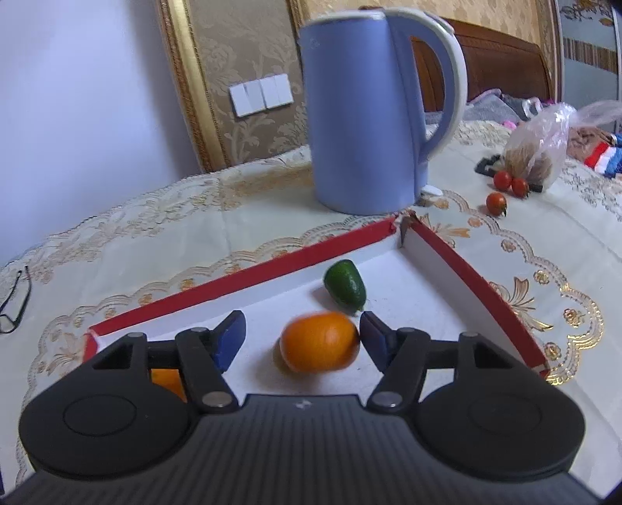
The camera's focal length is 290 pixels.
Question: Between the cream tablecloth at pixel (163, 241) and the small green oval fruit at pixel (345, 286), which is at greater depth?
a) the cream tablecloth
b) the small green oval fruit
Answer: a

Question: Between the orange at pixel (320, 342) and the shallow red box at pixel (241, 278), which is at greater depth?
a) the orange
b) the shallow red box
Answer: b

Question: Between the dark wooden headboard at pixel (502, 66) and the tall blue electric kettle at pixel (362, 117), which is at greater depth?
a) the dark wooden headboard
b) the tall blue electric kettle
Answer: a

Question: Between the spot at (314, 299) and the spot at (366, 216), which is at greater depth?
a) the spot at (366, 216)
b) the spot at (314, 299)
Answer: a

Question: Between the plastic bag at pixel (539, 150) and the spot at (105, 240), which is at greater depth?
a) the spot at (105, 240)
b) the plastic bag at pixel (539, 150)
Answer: a

